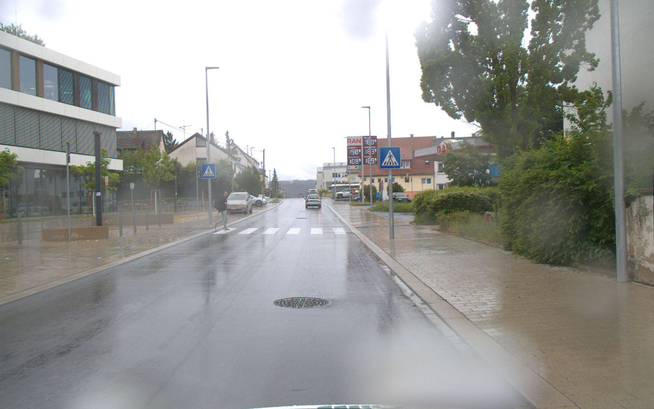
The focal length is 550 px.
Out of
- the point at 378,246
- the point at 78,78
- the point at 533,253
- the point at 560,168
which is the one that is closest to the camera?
the point at 560,168

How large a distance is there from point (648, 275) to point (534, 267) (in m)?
2.38

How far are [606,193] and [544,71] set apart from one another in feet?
42.6

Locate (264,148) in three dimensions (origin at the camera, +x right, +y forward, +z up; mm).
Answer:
(-3672, 29685, 2718)

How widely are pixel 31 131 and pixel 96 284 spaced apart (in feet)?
139

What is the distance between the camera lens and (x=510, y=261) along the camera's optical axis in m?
11.7

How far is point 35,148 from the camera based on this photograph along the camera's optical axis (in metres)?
45.9

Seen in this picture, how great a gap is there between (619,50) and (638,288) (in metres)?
3.62

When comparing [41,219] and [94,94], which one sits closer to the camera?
[41,219]

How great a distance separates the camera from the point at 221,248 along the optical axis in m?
24.6

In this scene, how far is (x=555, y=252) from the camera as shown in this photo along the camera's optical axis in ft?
37.8

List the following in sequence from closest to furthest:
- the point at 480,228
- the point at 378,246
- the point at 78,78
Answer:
1. the point at 378,246
2. the point at 480,228
3. the point at 78,78

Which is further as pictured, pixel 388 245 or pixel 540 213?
pixel 388 245

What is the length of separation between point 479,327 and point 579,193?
499 cm

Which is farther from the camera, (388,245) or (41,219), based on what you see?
(41,219)

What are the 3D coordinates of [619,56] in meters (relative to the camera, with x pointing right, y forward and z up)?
(4.61, 8.83, 2.21)

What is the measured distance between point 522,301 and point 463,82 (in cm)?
1506

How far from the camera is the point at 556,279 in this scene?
9.16 metres

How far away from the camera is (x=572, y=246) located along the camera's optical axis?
10.7 metres

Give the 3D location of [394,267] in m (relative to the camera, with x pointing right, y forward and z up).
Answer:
(1.36, 11.95, -1.36)

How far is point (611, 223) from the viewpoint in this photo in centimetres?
991

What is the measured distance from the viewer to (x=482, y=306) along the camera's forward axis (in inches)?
294

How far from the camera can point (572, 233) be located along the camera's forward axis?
1064 cm
